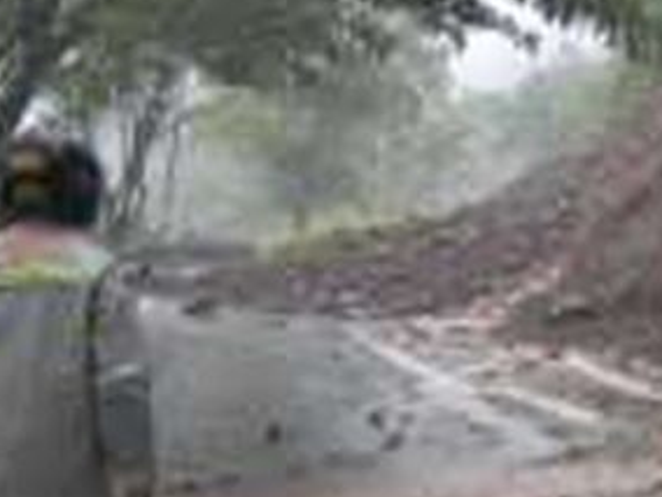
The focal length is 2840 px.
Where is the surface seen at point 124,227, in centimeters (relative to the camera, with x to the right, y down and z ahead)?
(-517, -52, 7180)

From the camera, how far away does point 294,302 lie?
5169 cm

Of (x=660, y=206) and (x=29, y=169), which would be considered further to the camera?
(x=660, y=206)

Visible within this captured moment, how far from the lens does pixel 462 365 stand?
28658mm

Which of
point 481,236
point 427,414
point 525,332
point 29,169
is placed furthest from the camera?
point 481,236

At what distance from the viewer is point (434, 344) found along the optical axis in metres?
33.4

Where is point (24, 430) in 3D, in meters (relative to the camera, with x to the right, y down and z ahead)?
(-0.88, 0.53, 8.27)

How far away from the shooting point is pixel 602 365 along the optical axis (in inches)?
1086

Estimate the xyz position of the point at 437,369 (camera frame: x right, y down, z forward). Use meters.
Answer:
(1.04, 1.19, 27.94)

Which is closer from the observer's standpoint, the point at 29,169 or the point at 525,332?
the point at 29,169

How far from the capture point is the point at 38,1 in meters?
33.9

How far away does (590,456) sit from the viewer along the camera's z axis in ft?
59.4

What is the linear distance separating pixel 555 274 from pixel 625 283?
289 inches

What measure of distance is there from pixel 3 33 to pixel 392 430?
2029 cm

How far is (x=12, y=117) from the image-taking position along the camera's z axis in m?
40.7

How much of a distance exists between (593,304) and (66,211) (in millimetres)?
25777

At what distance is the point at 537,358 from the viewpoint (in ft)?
95.9

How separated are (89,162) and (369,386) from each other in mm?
17858

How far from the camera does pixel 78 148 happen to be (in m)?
8.45

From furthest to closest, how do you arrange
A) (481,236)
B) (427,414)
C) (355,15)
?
(481,236) > (355,15) > (427,414)

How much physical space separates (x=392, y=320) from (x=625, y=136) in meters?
11.9

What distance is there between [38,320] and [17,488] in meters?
0.49

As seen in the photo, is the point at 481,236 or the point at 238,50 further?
the point at 481,236
